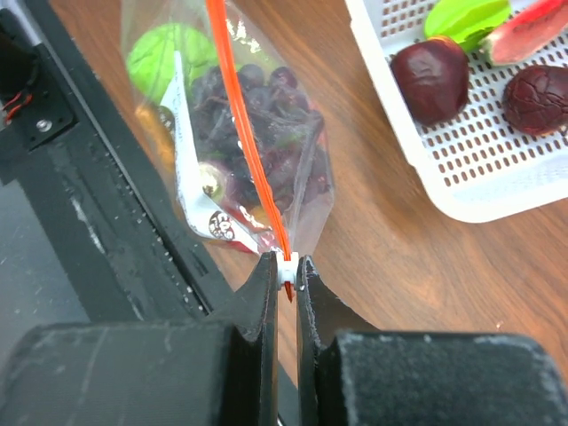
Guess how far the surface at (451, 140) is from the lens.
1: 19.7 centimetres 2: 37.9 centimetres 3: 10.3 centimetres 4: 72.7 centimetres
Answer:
2
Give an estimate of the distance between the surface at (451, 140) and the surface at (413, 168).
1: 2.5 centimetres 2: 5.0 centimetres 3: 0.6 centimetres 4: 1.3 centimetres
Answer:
2
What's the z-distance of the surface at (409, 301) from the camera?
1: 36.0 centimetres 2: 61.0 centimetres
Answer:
1
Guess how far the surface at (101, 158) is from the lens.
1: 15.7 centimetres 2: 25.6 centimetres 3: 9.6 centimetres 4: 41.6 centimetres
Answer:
4
